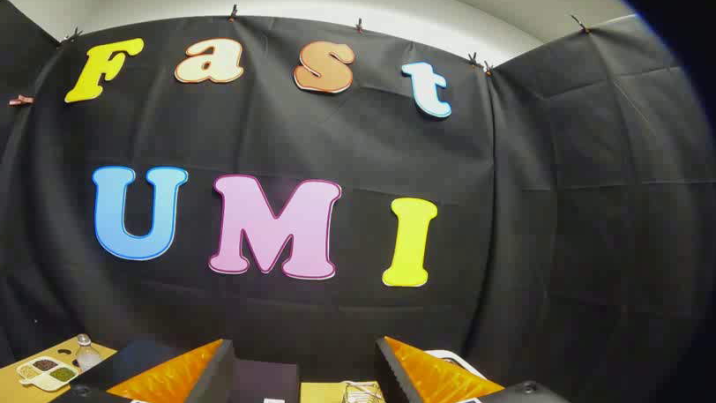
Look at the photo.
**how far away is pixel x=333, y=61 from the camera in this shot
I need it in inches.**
32.7 inches.

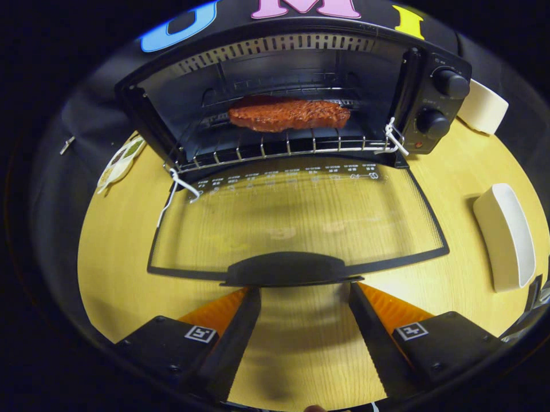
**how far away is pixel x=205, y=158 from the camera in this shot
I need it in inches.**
7.4 inches.

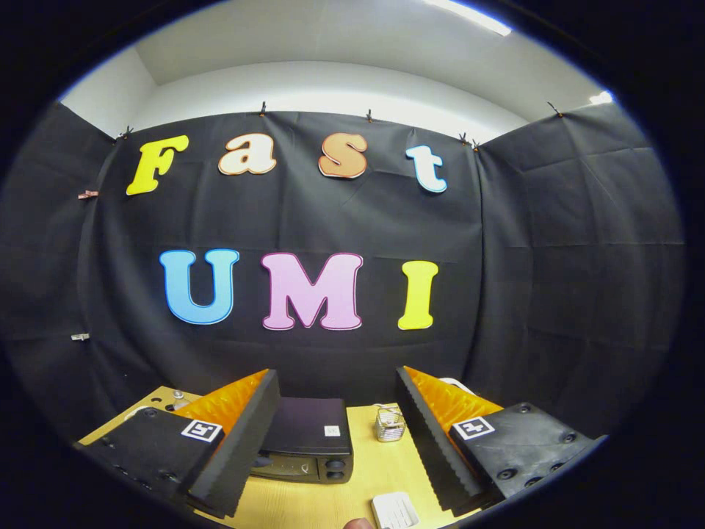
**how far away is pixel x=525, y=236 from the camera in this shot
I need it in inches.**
28.7 inches.

